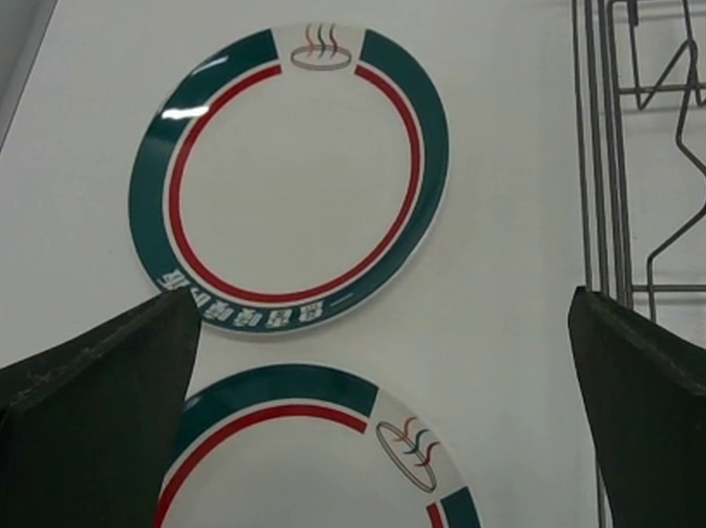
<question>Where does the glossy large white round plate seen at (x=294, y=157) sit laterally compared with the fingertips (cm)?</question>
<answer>Close to 6.2 centimeters left.</answer>
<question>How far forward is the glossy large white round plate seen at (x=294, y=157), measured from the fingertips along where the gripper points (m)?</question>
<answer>About 0.215 meters along the axis.</answer>
